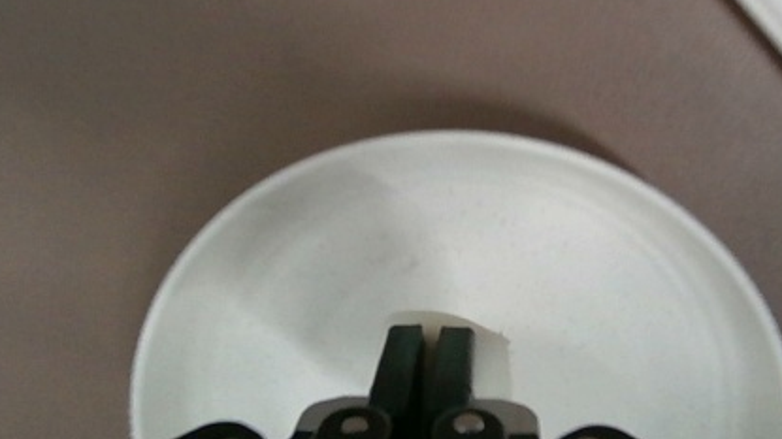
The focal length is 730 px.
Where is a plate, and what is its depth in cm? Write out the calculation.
Location: (613, 313)
Edges: (167, 277), (780, 340)
Size in the image = sqrt((780 - 167)^2 + (340 - 277)^2) = 616 px
True size ≈ 17.2 cm
Distance = focal length * true size / size in the image = 730 * 17.2 / 616 = 20.4 cm
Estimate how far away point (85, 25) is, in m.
0.215
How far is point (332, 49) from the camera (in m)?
0.213
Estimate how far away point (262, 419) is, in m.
0.236
